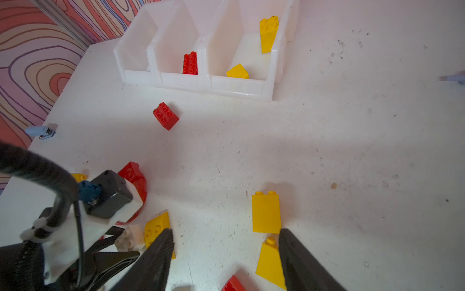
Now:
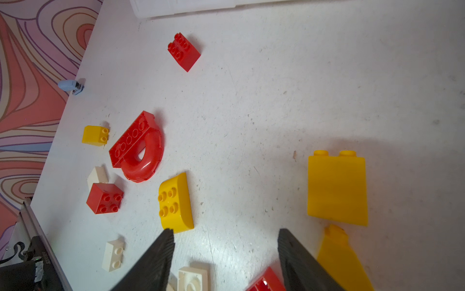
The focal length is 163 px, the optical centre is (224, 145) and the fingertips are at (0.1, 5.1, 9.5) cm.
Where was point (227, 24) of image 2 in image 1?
[199, 100]
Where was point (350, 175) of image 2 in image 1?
[272, 205]
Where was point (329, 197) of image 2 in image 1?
[263, 219]
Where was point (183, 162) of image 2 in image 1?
[166, 203]
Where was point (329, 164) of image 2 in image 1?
[262, 200]
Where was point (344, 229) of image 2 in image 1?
[275, 239]
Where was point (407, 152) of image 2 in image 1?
[301, 189]
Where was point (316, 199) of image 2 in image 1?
[257, 222]
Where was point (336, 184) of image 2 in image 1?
[266, 211]
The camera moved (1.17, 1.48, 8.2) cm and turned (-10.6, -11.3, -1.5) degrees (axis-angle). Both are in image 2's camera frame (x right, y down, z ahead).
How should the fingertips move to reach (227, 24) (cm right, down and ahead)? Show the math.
Match in image 1: (199, 100)
Lens distortion: small, but non-square pixels can throw off triangulation
Estimated depth ≈ 23.5 cm
Right of the camera ≈ 0.4 cm
Down from the camera ≈ -16.2 cm
From the fingertips = (right, down, depth) - fingertips = (0.4, -16.2, 23.5) - (0.1, 5.1, 9.5) = (0.3, -21.3, 14.0) cm
Would the fingertips close on that exact spot? no
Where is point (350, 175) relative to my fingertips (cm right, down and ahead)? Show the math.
Match in image 1: (272, 205)
Lens distortion: small
With the camera's turn undone = (272, 205) rotated by (10.6, 11.3, 1.5) degrees = (305, 178)
Disparity in x = 305 - 350 = -45 px
Pixels from centre = 305 - 224 = 81 px
Depth = (focal length * move right - pixels from centre * move ahead) / disparity = (163 * 1.17 - 81 * 8.2) / (-45) = (190.71 - 664.2) / (-45) = -473.49 / (-45) = 10.5 cm
Right of the camera ≈ 8.2 cm
Down from the camera ≈ 1.8 cm
From the fingertips = (right, down, depth) - fingertips = (8.2, 1.8, 10.5) - (0.1, 5.1, 9.5) = (8.1, -3.3, 1.0) cm
Would the fingertips close on that exact spot? no
